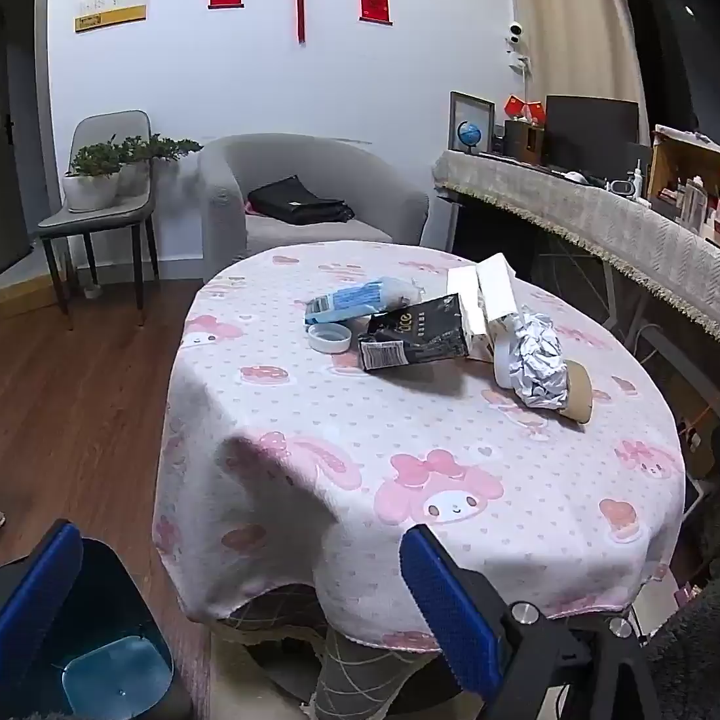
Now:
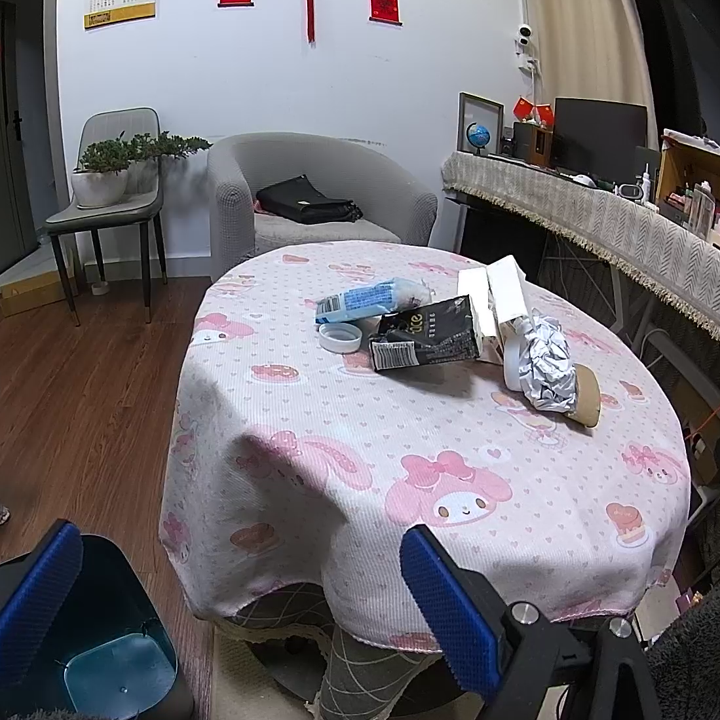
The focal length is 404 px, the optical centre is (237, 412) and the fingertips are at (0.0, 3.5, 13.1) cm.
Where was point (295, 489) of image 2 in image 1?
[284, 490]
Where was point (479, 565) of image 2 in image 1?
[472, 564]
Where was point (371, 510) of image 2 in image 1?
[361, 509]
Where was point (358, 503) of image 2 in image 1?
[347, 503]
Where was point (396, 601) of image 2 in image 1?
[388, 600]
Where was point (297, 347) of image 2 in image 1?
[287, 348]
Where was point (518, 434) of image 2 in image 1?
[509, 432]
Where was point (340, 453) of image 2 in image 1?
[329, 453]
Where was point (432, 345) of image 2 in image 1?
[421, 344]
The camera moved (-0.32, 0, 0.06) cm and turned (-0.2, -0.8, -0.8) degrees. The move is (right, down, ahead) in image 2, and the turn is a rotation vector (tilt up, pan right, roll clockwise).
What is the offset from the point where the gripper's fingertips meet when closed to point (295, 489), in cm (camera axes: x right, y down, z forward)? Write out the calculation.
In image 1: (284, 490)
Lens distortion: small
Corrected for the turn = (284, 490) rotated by (0.2, 0.8, 0.8) degrees = (289, 489)
Disparity in x = 289 - 295 = -6 px, too small to triangulate
Depth by eye: about 20.7 cm
Right of the camera = (x - centre x) * depth / focal length = (295 - 237) * 20.7 / 404 = 3.0 cm
Down from the camera = (y - centre y) * depth / focal length = (489 - 412) * 20.7 / 404 = 3.9 cm
From the fingertips = (right, down, depth) - fingertips = (3.0, 3.9, 20.7) - (0.0, 3.5, 13.1) = (3.0, 0.4, 7.6) cm
Would the fingertips close on that exact spot? no
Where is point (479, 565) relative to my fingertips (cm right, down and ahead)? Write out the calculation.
In image 1: (472, 564)
Lens distortion: too large to triangulate
Depth by eye: about 14.6 cm
Right of the camera: about 10.7 cm
Down from the camera: about 6.8 cm
From the fingertips = (right, down, depth) - fingertips = (10.7, 6.8, 14.6) - (0.0, 3.5, 13.1) = (10.7, 3.3, 1.5) cm
Would the fingertips close on that exact spot? no
